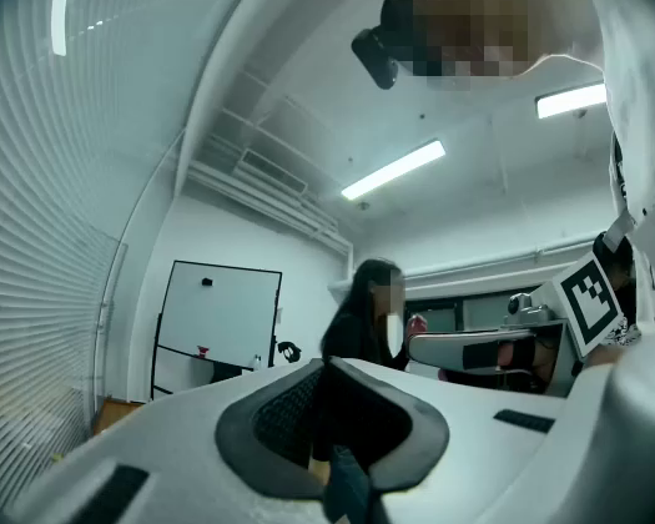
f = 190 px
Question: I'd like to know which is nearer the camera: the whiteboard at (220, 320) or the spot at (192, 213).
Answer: The whiteboard at (220, 320).

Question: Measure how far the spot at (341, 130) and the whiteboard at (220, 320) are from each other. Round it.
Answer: ~2.5 m.

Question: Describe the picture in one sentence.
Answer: A wide-angle view of a bright white room shows a gripper over a white table, a seated person with long dark hair, a whiteboard, and a black-and-white square marker at the right.

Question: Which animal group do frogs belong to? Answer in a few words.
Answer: They are amphibians.

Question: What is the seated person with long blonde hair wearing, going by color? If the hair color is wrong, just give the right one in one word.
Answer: Dark

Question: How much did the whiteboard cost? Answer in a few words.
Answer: Can't tell from the photo.

